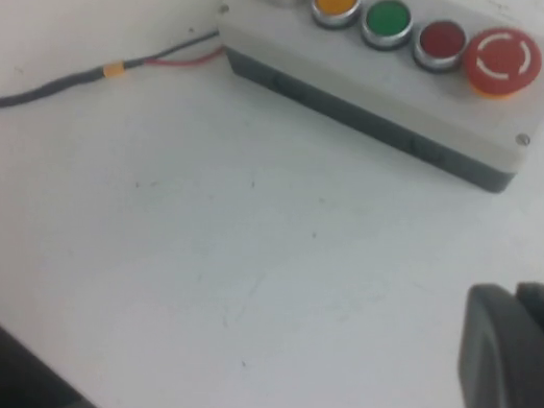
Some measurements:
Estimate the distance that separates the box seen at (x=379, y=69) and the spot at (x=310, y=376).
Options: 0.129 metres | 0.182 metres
0.182 metres
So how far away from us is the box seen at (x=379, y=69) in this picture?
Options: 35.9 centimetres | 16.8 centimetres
35.9 centimetres
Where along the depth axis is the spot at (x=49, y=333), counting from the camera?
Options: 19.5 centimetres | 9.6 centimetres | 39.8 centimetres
39.8 centimetres
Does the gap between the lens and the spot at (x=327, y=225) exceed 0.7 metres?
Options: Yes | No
No
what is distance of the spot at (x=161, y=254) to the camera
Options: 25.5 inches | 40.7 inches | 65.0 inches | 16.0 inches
16.0 inches
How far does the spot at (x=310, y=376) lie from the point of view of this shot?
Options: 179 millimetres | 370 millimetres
370 millimetres
